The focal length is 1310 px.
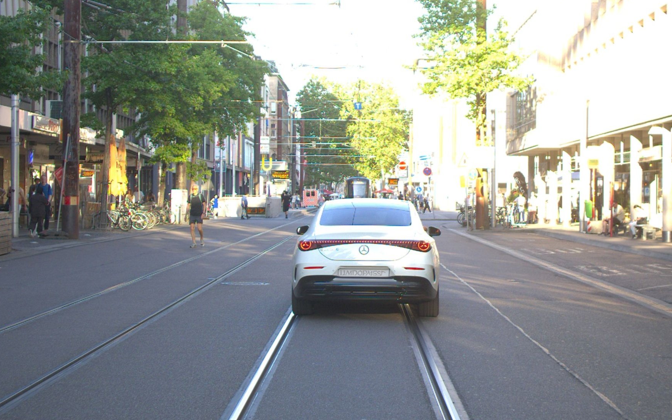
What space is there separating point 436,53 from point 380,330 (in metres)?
46.6

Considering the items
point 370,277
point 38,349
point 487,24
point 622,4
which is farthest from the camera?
point 487,24

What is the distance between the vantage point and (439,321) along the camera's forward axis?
15.9 m

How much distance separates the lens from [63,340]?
13610 millimetres

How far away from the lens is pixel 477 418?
908 cm

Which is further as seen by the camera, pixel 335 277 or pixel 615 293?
pixel 615 293

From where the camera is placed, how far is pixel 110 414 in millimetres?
9043

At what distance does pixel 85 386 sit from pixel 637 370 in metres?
5.00

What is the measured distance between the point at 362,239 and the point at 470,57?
1858 inches

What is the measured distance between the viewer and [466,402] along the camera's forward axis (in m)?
9.66

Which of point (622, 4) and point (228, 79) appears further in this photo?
point (228, 79)

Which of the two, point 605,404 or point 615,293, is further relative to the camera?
point 615,293

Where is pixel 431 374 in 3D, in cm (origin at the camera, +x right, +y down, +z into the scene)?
(81, 140, 1124)

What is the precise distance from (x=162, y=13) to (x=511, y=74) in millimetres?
21257

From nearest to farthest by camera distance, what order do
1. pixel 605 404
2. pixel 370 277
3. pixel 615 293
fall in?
pixel 605 404 → pixel 370 277 → pixel 615 293

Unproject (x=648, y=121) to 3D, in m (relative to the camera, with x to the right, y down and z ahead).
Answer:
(10.74, -3.02, 45.25)

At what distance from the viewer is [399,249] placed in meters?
15.1

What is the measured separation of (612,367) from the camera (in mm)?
12130

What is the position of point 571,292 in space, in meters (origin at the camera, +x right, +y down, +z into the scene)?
(3.88, 1.36, 21.67)

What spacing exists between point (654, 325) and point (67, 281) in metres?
10.3

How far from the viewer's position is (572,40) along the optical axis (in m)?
62.6

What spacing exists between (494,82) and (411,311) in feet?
141

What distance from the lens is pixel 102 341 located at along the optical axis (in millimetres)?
13575
